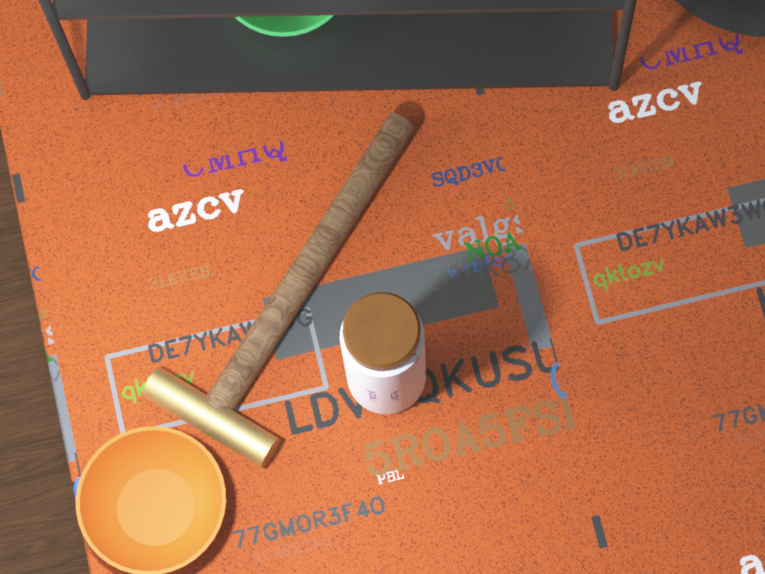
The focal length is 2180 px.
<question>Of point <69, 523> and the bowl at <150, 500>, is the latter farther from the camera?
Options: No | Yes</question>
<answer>No</answer>
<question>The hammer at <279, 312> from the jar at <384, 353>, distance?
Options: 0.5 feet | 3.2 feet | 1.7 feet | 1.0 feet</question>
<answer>0.5 feet</answer>
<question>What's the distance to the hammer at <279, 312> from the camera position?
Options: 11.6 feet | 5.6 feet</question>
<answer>5.6 feet</answer>
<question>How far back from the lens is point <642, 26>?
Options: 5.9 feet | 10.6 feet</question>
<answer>5.9 feet</answer>
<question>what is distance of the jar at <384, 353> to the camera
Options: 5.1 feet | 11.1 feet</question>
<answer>5.1 feet</answer>
